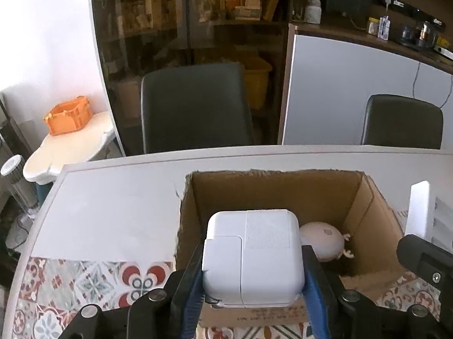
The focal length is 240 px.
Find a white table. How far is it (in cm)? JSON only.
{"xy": [113, 206], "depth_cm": 42.5}
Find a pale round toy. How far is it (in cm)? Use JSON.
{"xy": [324, 239], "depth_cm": 31.0}
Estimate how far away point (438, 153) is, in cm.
63.6
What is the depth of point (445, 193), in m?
0.493
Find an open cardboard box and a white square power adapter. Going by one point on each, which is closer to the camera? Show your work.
Open cardboard box: at (373, 206), depth ≈ 27.7 cm
White square power adapter: at (253, 257), depth ≈ 9.6 cm
Compare the depths: 9.6 < 27.7
Closer: white square power adapter
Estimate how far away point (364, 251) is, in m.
0.300
